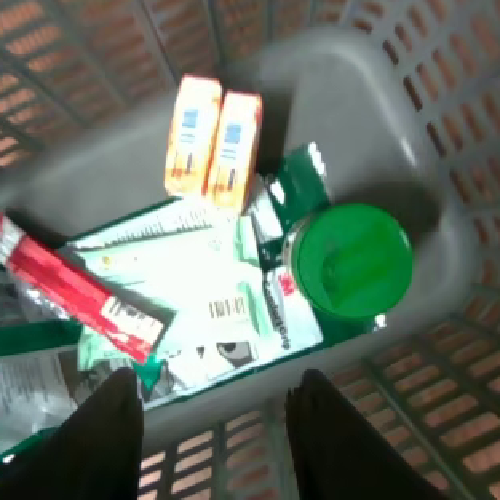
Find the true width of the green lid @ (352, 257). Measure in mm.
That'd be about 66 mm.
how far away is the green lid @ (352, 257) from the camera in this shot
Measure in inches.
The camera is 11 in from the green lid @ (352, 257).
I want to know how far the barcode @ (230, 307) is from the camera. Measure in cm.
Around 35 cm.
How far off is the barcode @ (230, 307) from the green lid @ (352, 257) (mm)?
I get 94 mm.
